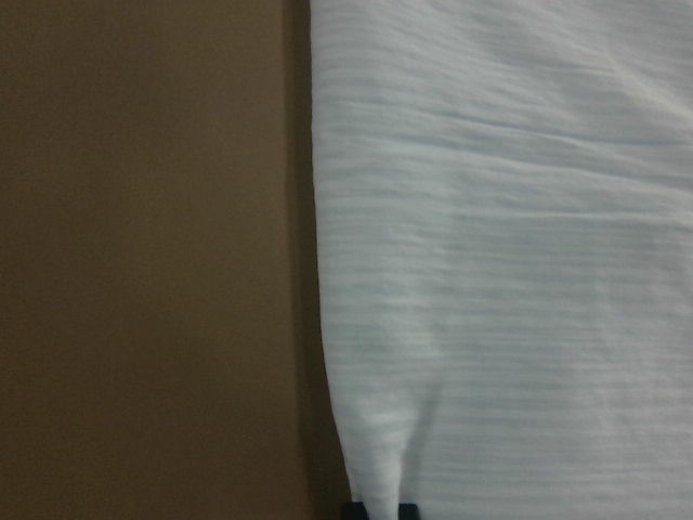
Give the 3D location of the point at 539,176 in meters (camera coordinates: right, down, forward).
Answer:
(0.067, -0.030, 0.175)

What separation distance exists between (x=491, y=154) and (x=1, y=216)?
0.154m

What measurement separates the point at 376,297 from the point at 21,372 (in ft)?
0.340

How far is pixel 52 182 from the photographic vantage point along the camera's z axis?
0.148 meters

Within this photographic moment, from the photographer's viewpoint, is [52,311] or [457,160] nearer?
[52,311]

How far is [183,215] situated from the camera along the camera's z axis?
15.2 centimetres

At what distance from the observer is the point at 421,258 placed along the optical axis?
0.164 metres

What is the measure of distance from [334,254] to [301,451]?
6.0cm

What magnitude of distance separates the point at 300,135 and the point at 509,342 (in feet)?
0.314

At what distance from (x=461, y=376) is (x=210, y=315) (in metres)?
0.081

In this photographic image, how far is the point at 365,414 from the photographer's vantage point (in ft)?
0.499

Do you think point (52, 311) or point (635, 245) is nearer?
point (52, 311)

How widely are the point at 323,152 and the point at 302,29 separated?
42 millimetres

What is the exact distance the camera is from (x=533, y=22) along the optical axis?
18.2 centimetres

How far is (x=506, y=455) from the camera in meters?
0.160

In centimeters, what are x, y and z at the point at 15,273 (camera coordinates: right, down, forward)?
(-9.5, 0.3, 14.3)

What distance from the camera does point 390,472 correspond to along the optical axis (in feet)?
0.498

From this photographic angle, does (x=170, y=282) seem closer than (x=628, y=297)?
Yes

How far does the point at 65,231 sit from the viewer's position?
147 mm

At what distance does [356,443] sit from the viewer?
0.496ft

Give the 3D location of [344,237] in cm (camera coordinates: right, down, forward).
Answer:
(-0.1, -0.8, 16.0)
